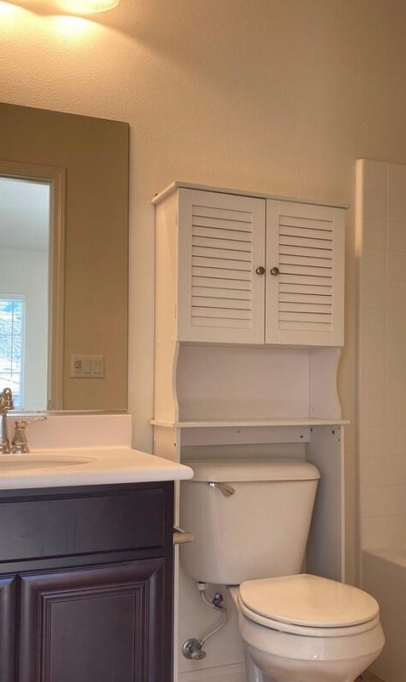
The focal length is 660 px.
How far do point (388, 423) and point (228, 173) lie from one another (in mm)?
1090

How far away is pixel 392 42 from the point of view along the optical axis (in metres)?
2.64

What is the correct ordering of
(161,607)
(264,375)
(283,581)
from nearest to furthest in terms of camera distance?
(161,607) → (283,581) → (264,375)

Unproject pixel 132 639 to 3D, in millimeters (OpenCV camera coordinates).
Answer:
(-169, 714, 1540)

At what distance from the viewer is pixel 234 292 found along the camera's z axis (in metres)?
2.08

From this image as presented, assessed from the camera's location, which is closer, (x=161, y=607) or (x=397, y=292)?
(x=161, y=607)

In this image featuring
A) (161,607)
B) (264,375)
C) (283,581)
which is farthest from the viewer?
(264,375)

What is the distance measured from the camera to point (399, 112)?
8.71ft

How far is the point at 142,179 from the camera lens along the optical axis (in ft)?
7.17

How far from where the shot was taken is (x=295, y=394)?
7.84 feet

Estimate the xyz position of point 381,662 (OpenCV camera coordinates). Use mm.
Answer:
(627, 1124, 2279)

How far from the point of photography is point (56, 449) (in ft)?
6.42

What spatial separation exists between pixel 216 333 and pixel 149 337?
0.80 feet

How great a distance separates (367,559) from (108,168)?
1636 mm

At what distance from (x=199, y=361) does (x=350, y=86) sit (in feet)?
4.03

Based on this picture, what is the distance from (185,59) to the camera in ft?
7.47

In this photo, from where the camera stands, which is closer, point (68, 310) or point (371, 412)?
point (68, 310)

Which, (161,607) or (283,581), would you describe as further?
(283,581)

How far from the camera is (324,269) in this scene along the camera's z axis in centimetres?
222

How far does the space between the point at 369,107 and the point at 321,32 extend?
330mm

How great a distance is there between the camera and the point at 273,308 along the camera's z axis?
213cm

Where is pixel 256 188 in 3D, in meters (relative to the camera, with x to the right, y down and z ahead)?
(0.19, -0.54, 2.36)

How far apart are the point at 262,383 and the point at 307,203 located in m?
0.63
